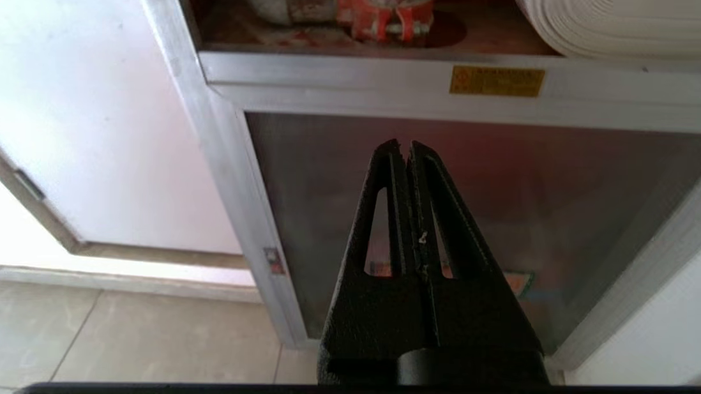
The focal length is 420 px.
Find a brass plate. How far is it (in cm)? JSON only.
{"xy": [496, 81], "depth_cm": 42.6}
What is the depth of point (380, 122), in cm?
48.3
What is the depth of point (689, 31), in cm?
41.2
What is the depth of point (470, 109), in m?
0.45
